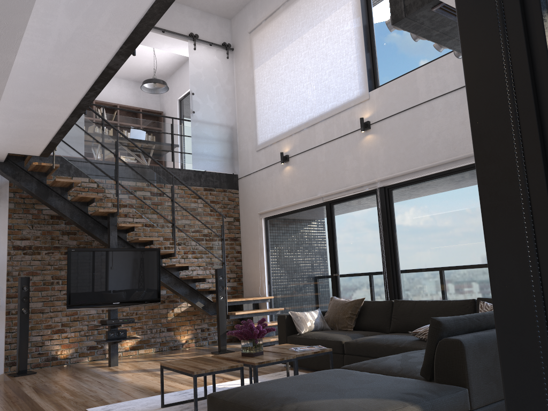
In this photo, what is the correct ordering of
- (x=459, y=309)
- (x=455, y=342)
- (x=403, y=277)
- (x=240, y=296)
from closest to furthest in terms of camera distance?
(x=455, y=342) < (x=459, y=309) < (x=403, y=277) < (x=240, y=296)

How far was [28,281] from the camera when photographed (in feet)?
19.9

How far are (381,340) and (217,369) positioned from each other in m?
1.65

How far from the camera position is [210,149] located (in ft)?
27.4

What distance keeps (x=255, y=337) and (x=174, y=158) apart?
4.84m

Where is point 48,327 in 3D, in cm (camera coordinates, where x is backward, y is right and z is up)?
(-648, -308, -157)

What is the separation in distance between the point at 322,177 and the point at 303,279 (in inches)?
61.2

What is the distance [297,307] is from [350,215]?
1.76m

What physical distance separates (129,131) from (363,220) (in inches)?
160

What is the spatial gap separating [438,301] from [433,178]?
1439 millimetres

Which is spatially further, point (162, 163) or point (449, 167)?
point (162, 163)

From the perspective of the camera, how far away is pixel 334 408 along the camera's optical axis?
209 cm

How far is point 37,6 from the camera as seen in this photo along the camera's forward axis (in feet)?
9.41

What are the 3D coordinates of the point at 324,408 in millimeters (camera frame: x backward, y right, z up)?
(-2093, 223, -864)

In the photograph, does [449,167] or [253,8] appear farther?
[253,8]

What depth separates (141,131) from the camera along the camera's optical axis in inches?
308

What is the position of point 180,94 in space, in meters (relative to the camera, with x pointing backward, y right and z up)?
(-10.91, -2.16, 2.71)

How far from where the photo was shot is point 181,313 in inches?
300

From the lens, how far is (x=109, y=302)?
6.08 m

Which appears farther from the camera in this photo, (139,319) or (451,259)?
(139,319)

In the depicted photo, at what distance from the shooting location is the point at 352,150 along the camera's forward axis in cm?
631

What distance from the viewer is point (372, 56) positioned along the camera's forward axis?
6.15 meters

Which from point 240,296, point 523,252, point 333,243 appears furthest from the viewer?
point 240,296
